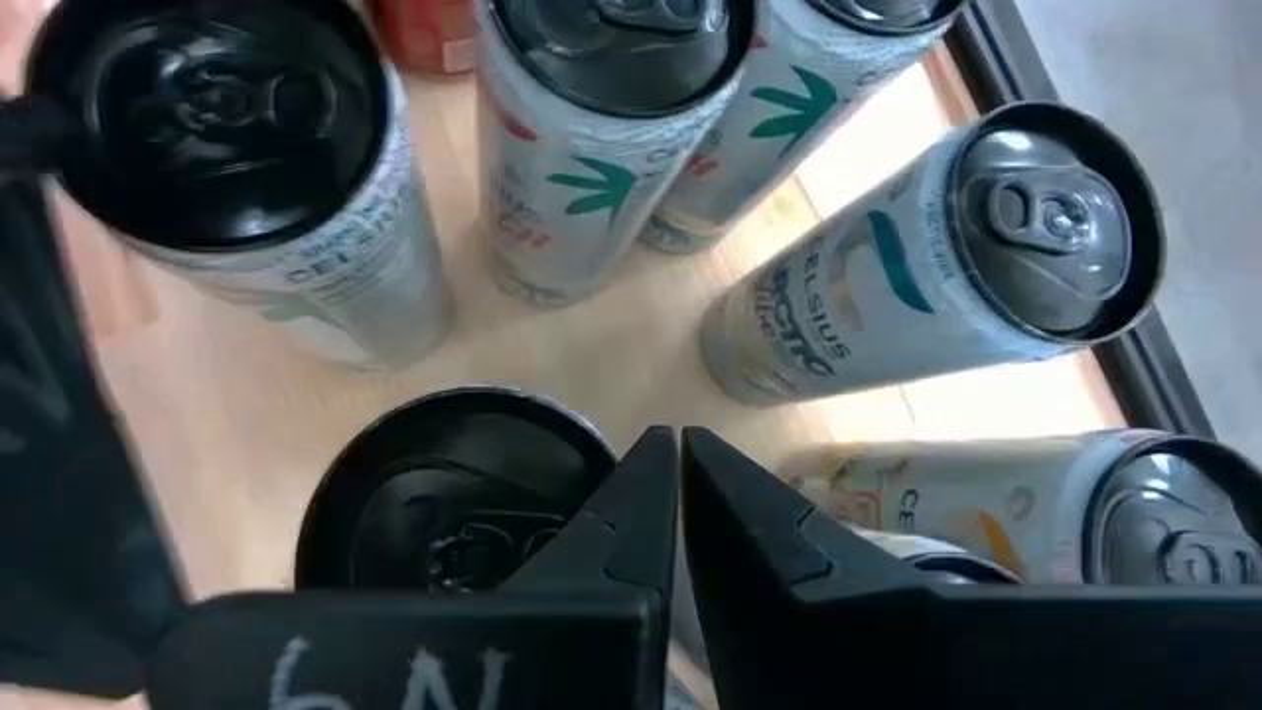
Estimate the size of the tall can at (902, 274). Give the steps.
Actual size ~ 15.4 cm
Opposite edges: (703, 341), (1152, 191)
Size in the image = sqrt((1152 - 703)**2 + (341 - 191)**2) = 473 px
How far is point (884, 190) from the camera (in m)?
0.154
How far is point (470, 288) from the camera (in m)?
0.262
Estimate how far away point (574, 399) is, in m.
0.263
